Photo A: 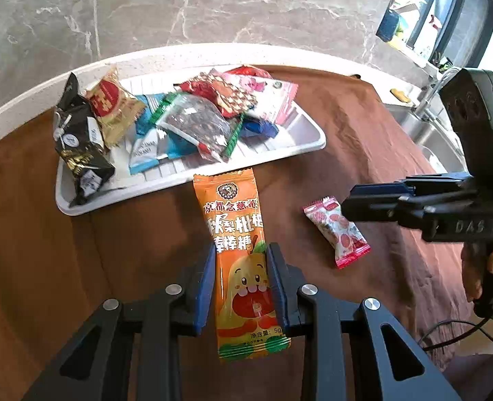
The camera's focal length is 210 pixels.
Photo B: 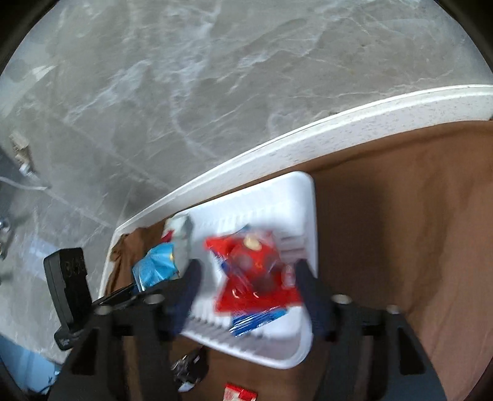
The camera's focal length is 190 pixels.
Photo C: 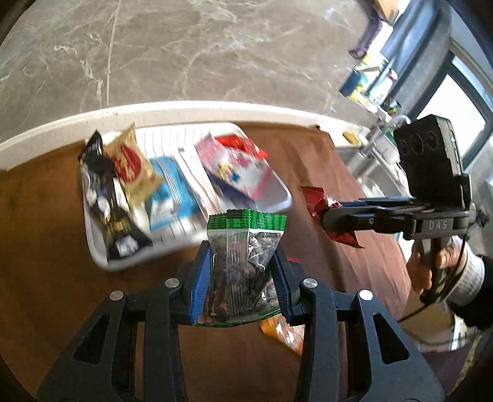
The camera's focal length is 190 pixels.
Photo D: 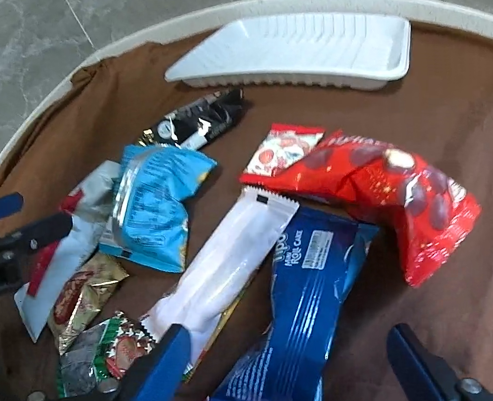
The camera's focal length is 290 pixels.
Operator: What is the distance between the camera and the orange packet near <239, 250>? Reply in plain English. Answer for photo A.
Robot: About 4.8 inches from the camera.
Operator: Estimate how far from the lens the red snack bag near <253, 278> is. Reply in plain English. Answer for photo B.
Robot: About 6.2 inches from the camera.
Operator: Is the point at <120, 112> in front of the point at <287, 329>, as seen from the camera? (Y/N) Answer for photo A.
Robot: N
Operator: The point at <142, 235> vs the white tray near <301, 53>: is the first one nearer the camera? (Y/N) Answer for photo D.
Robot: Y
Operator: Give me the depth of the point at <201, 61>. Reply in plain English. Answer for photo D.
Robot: Close to 13.8 inches.
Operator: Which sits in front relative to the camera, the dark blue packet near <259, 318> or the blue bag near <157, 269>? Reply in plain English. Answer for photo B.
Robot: I'd say the dark blue packet.
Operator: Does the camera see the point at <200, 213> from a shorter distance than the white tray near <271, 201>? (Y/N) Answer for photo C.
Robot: Y
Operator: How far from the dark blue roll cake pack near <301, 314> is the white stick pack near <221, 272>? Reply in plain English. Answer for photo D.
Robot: Roughly 2.0 inches in a straight line.
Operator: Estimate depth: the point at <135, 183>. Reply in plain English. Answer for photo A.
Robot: 7.1 inches, roughly.
